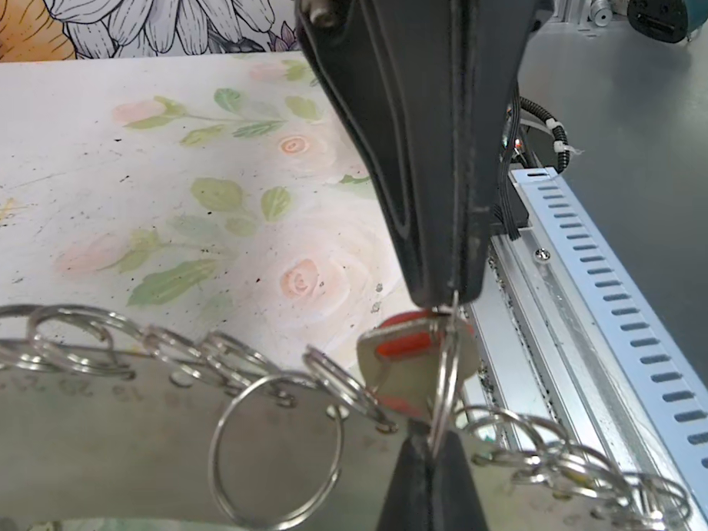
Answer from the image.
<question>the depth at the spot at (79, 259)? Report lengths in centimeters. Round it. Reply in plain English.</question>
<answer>About 37 cm from the camera.</answer>
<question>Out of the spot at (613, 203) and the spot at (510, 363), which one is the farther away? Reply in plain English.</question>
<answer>Probably the spot at (613, 203).</answer>
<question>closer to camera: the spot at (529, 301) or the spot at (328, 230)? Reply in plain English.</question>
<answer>The spot at (529, 301) is in front.</answer>
